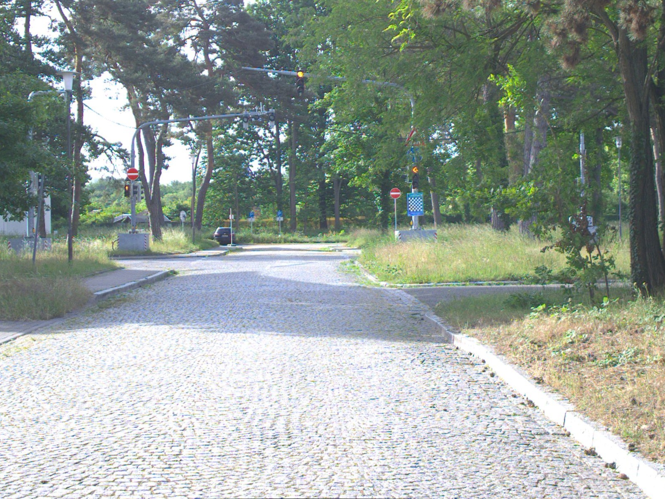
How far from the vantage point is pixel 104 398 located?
12.5 metres

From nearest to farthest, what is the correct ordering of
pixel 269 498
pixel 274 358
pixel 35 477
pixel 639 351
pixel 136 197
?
1. pixel 269 498
2. pixel 35 477
3. pixel 639 351
4. pixel 274 358
5. pixel 136 197

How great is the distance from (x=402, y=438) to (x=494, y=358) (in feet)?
17.6

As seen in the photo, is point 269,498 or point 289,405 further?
point 289,405

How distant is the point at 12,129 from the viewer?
26.2 m

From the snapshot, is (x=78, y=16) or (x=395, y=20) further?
(x=78, y=16)

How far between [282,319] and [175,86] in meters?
52.3

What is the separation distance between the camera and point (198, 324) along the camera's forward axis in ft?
71.1

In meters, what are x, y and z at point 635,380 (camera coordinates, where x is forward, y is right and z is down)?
(11.95, 2.53, 1.09)

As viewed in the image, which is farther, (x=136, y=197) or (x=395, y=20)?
(x=136, y=197)

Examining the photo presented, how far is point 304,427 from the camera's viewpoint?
10.7 metres

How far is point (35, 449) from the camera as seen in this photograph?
9704mm

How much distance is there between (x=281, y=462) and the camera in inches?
356

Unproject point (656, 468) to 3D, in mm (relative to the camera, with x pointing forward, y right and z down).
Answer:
(8543, 1931, 1294)

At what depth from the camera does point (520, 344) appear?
1573 cm

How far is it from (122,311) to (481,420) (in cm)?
1591

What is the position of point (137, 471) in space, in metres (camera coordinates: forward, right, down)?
(8.77, -1.20, 1.36)

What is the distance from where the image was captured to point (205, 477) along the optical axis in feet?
28.3

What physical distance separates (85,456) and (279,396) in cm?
338

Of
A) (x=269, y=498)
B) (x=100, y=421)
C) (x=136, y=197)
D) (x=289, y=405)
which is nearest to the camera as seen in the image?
(x=269, y=498)

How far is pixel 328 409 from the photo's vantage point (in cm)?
1166

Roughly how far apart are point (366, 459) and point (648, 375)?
3.80 m

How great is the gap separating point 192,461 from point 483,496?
6.69 feet
